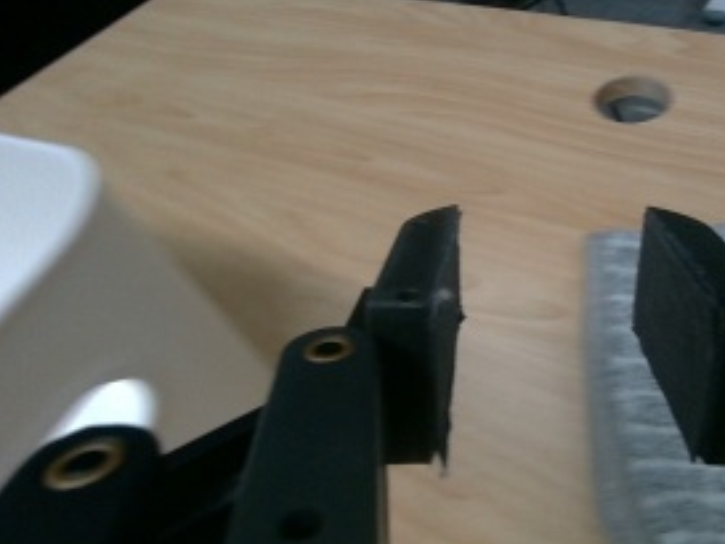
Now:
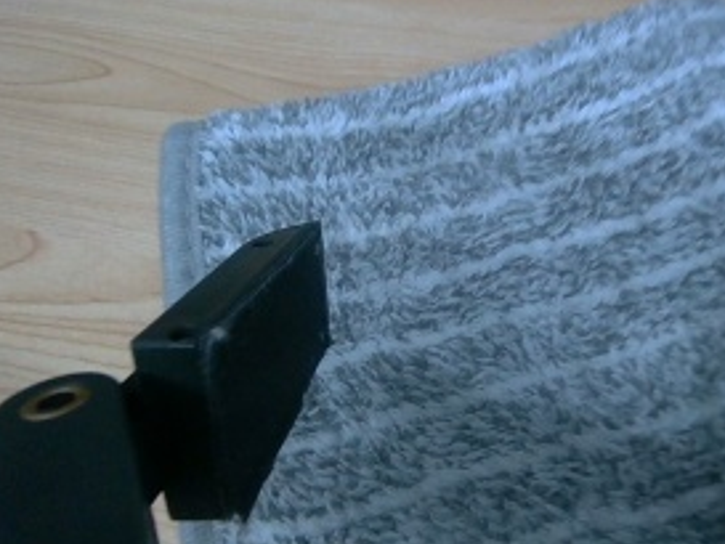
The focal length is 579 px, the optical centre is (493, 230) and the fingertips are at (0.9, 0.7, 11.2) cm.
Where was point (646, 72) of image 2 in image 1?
out of view
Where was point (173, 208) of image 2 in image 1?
[596, 273]
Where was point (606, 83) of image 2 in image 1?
out of view
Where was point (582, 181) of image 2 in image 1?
out of view
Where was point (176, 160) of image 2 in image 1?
[595, 250]
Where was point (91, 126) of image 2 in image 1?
[496, 221]
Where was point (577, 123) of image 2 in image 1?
out of view
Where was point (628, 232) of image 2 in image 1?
out of view
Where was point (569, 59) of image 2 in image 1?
out of view
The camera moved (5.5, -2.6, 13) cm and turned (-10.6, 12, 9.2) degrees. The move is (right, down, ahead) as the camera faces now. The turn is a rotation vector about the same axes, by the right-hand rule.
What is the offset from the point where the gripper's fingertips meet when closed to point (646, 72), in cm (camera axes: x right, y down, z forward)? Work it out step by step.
In image 1: out of view, so can't triangulate
Depth by eye ≈ 12.6 cm
Right of the camera = (x − centre x) × depth / focal length = (646 − 493) × 12.6 / 579 = 3.3 cm
Down from the camera = (y − centre y) × depth / focal length = (72 − 230) × 12.6 / 579 = -3.4 cm
Offset = (right, down, depth) − fingertips = (3.3, -3.4, 12.6) − (0.9, 0.7, 11.2) = (2.4, -4.1, 1.4) cm
Would the fingertips close on that exact spot? no
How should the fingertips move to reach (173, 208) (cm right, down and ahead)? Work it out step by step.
In image 1: (596, 273)
Lens distortion: small
With the camera's turn undone = (596, 273) rotated by (10.6, -12, -9.2) degrees = (471, 159)
Disparity in x = 471 − 173 = 298 px
Pixels from centre = 471 − 493 = -22 px
Depth = (focal length × move right − pixels from centre × move ahead) / disparity = (579 × 5.5 − (-22) × 13) / 298 = (3184.5 − (-286)) / 298 = 3470.5 / 298 = 11.6 cm
Right of the camera = (x − centre x) × depth / focal length = (173 − 493) × 11.6 / 579 = -6.4 cm
Down from the camera = (y − centre y) × depth / focal length = (208 − 230) × 11.6 / 579 = -0.4 cm
Offset = (right, down, depth) − fingertips = (-6.4, -0.4, 11.6) − (0.9, 0.7, 11.2) = (-7.3, -1.1, 0.4) cm
Would the fingertips close on that exact spot? no
